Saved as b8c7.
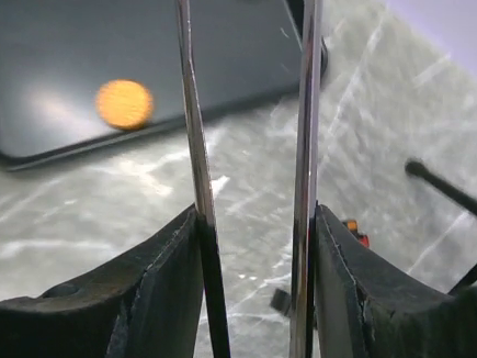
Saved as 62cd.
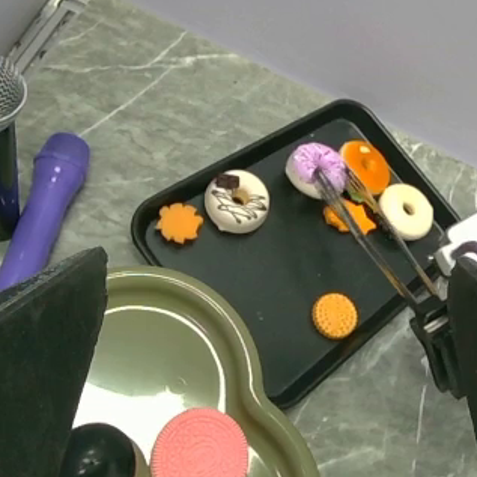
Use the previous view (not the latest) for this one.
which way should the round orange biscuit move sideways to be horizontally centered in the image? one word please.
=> right
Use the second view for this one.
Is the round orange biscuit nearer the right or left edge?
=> right
